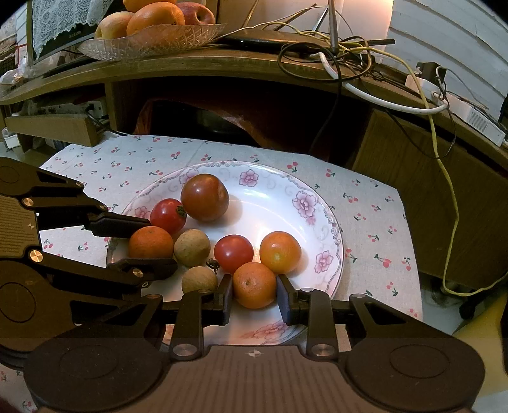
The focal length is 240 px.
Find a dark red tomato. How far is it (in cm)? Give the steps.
Position in the image: (233, 251)
Edges: (218, 262), (249, 241)
Span in pixels = sqrt((249 - 218)^2 + (262 - 241)^2) = 37 px
True span: about 2.7 cm
Distance = focal length * true span / span in pixels = 240 * 2.7 / 37 = 17.5 cm
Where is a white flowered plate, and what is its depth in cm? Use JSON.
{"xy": [269, 199], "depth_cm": 22.5}
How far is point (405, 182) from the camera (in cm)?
27.0
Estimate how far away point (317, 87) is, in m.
0.23
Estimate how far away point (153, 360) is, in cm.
4.6
